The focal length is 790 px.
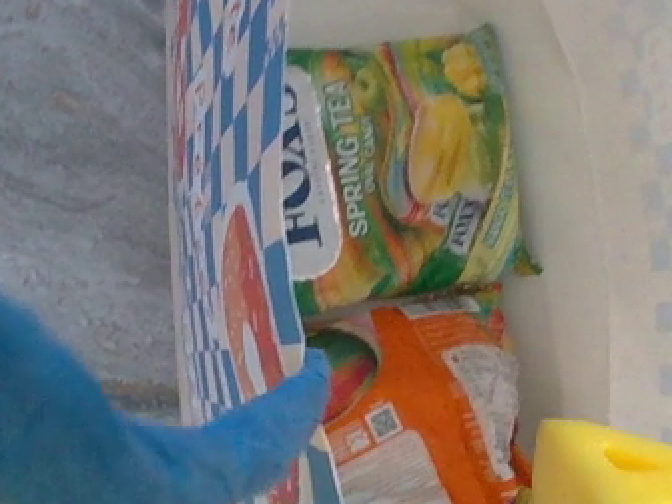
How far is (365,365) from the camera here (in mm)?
329

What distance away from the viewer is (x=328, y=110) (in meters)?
0.344

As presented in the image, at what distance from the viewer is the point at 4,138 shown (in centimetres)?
34.6

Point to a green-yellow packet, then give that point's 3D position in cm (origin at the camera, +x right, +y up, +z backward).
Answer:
(395, 172), at (2.7, 3.7, -35.5)

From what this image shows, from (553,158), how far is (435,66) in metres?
0.069

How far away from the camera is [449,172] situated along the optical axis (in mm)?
366

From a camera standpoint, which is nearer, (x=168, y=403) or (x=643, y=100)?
(x=643, y=100)

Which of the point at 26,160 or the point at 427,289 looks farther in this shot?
the point at 427,289

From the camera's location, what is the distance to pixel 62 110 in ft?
1.160

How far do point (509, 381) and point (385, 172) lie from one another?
0.106 meters

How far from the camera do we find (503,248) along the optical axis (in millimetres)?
365

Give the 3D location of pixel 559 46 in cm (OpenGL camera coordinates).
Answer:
(10.2, 9.4, -35.0)

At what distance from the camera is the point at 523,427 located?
390 millimetres

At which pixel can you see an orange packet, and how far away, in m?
(425, 461), 0.320 m

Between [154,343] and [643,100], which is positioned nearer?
[643,100]

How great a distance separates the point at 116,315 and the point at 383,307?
119 millimetres

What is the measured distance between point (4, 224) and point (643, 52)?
0.918 ft

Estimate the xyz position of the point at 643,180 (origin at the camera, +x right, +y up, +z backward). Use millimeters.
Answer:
(126, 30, -319)

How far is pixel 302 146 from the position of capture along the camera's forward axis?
0.342 meters
